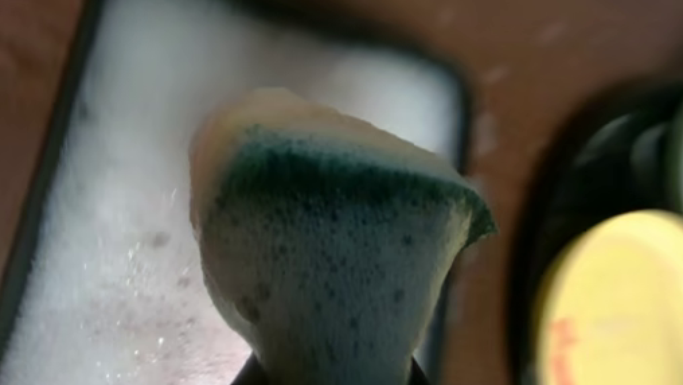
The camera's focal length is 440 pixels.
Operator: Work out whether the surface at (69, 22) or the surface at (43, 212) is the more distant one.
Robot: Between the surface at (69, 22) and the surface at (43, 212), the object deeper in the scene is the surface at (69, 22).
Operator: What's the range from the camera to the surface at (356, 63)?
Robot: The distance between the camera and the surface at (356, 63) comes out to 222mm.
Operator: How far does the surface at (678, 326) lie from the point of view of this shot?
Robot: The range from the camera to the surface at (678, 326) is 325mm.
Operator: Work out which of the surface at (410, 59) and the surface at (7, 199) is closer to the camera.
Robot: In the comparison between the surface at (410, 59) and the surface at (7, 199), the closer to the camera is the surface at (7, 199).
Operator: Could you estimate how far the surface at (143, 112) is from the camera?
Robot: The estimated depth of the surface at (143, 112) from the camera is 187mm.
